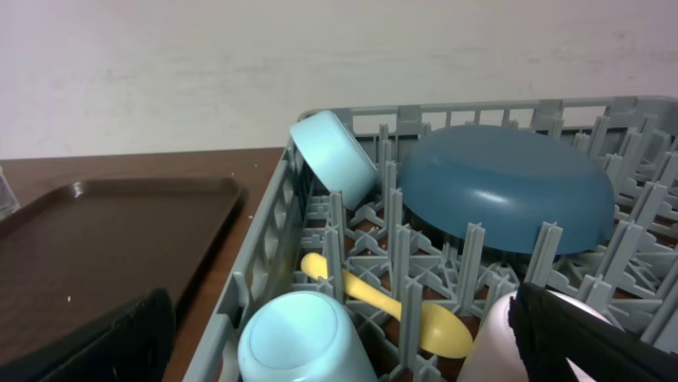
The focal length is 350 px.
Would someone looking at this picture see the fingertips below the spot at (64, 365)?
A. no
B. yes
A
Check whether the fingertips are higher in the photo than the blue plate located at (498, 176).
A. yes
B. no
B
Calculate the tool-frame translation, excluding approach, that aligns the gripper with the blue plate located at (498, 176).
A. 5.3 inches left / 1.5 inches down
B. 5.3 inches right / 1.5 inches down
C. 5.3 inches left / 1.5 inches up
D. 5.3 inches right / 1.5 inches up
B
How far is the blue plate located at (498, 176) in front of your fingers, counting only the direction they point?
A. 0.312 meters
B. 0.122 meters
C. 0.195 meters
C
